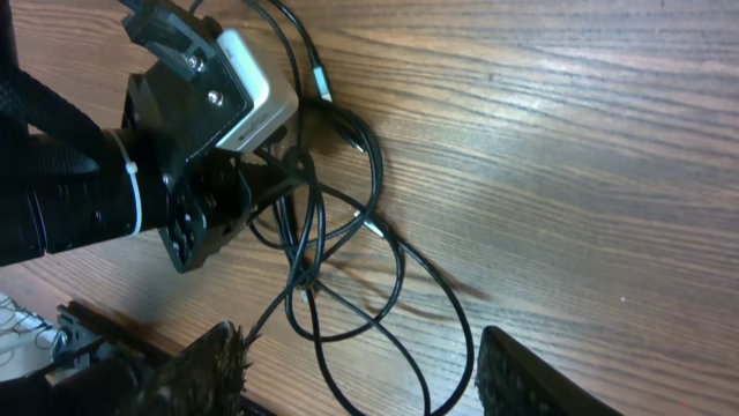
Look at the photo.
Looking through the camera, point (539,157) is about 24.1 cm away.
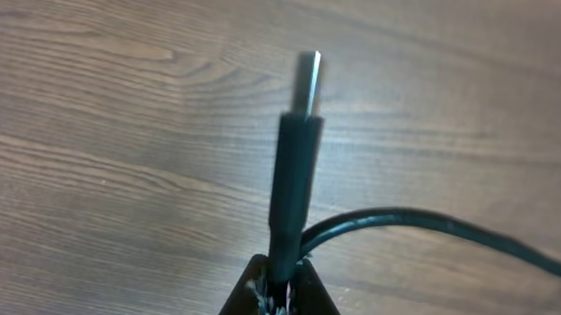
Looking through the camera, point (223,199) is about 38.0 cm away.
